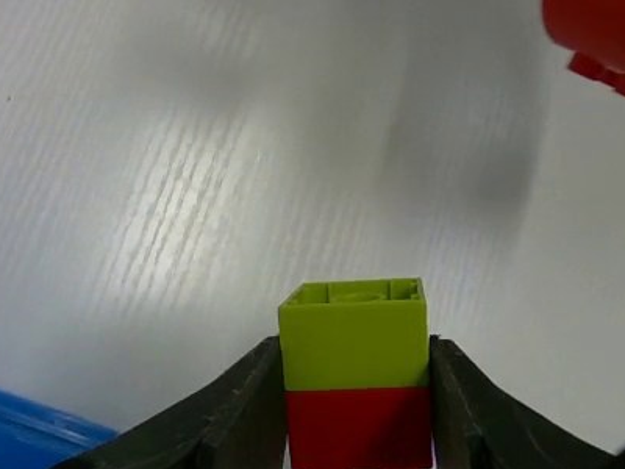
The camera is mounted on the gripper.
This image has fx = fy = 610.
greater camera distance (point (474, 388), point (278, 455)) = point (278, 455)
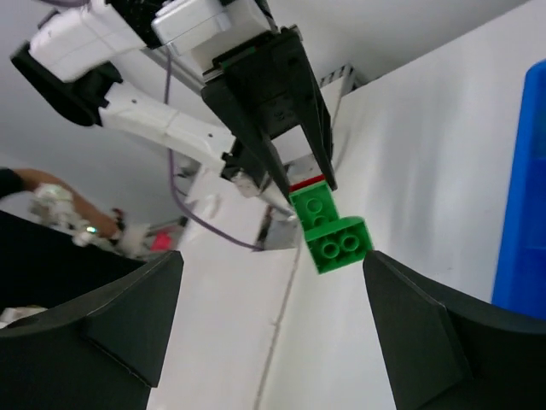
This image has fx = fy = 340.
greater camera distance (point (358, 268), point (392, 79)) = point (392, 79)
